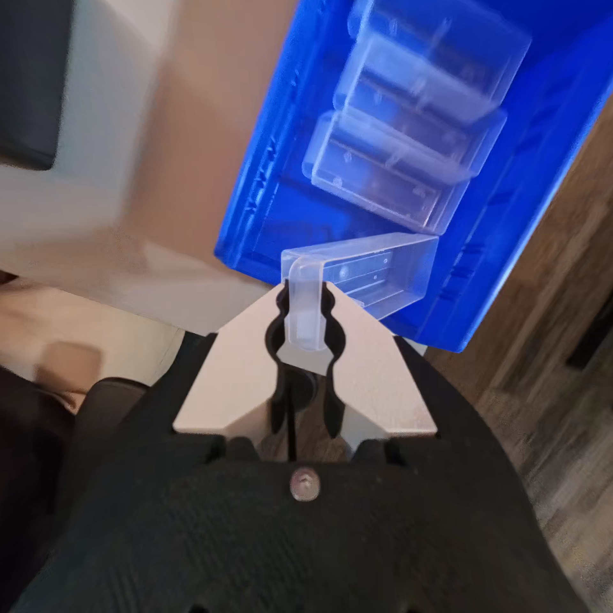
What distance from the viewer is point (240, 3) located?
0.233m

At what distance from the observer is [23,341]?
357 millimetres

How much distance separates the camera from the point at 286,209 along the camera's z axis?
0.272 metres

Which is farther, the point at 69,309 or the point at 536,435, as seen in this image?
the point at 536,435

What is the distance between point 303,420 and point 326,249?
1187 millimetres

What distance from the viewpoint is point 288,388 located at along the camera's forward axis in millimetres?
1086

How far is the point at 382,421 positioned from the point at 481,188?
0.917 ft

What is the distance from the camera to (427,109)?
0.257 meters

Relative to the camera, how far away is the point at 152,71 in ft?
0.786

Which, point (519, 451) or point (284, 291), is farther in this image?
point (519, 451)

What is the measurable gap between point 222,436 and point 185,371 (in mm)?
26

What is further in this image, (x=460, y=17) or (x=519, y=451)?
(x=519, y=451)

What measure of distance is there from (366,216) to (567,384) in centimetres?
157.8

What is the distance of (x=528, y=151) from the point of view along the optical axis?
0.217 m

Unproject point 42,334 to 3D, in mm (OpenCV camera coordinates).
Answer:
(-370, 39, 361)

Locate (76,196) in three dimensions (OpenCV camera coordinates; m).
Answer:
(-0.231, -0.110, 0.258)

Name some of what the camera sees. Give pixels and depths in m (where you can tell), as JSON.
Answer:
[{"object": "blue bin", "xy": [258, 166], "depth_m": 0.190}, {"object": "clear empty drawer", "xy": [365, 272]}]

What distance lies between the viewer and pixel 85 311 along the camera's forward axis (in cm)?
36.6
